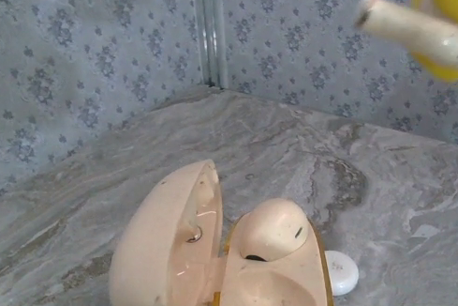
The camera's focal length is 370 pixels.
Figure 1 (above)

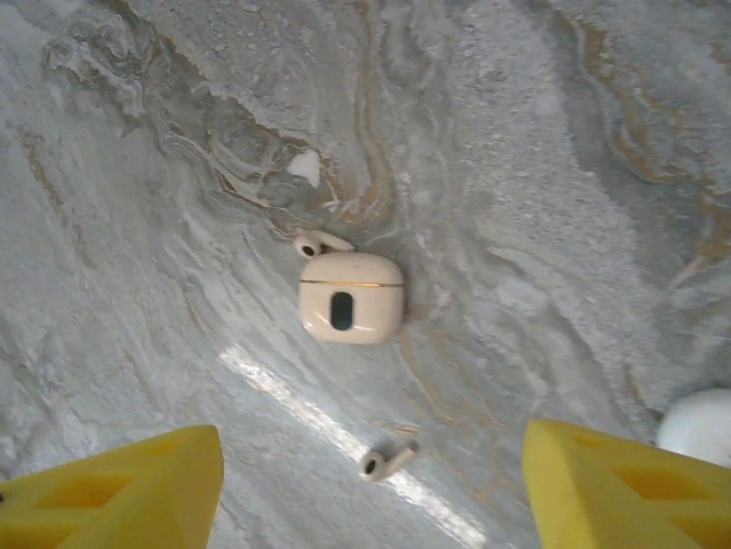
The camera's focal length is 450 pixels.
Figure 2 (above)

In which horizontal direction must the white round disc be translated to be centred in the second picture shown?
Left.
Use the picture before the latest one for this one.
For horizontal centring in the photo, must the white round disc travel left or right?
Left.
